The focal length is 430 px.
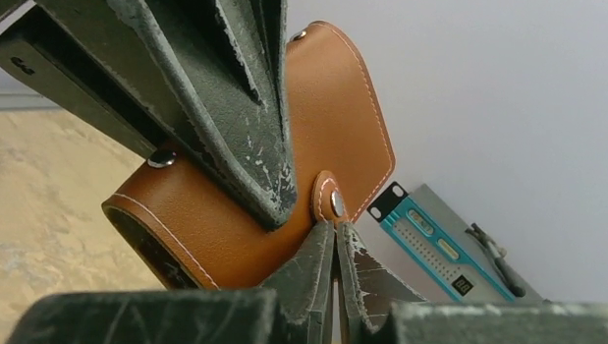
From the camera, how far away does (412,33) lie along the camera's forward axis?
0.651 metres

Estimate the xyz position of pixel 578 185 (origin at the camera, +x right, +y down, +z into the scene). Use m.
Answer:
(0.417, 0.021, 0.612)

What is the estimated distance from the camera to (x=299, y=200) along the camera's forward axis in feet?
0.452

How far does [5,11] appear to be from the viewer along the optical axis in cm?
9.2

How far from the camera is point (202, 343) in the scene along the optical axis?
35mm

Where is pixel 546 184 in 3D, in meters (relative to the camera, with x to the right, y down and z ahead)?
(0.375, 0.019, 0.626)

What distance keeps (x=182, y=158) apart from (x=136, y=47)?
33 millimetres

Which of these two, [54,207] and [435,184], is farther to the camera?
[435,184]

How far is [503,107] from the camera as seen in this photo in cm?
62.7

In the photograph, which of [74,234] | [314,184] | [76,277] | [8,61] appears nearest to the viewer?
[8,61]

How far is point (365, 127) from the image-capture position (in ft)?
0.533

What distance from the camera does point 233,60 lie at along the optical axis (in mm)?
110

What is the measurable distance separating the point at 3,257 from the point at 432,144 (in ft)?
1.859

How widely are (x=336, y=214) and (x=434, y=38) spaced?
575mm

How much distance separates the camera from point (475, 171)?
0.655 meters

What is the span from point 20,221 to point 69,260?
6.9cm

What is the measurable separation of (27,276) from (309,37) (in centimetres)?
44.8

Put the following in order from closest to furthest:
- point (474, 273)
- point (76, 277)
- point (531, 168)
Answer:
point (474, 273), point (76, 277), point (531, 168)

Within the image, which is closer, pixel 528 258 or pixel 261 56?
pixel 261 56

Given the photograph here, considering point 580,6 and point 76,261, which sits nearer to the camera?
point 76,261

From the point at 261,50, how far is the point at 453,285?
0.356 metres

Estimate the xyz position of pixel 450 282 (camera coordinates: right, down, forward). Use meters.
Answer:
(0.143, 0.108, 0.408)

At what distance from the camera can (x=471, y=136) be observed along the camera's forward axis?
25.54 inches
